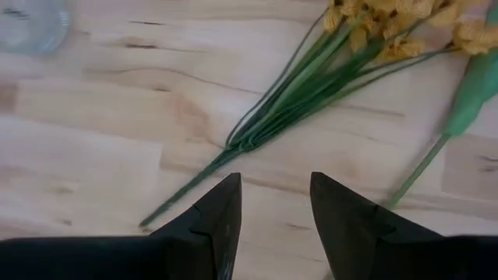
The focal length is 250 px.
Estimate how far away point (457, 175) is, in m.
0.17
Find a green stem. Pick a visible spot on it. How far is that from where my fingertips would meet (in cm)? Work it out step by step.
Where the fingertips would meet: pixel (277, 183), depth ≈ 10.9 cm
Green stem: pixel (229, 155), depth ≈ 20.2 cm
Forward = object depth − fingertip depth = 20.2 − 10.9 = 9.3 cm
Right of the fingertips ≈ -3.0 cm
Down from the fingertips ≈ -0.7 cm
Straight-line distance = √(forward² + right² + down²) = √(9.3² + (-3.0)² + (-0.7)²) = 9.8 cm
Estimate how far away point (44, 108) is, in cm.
23.8
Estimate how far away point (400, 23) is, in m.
0.17
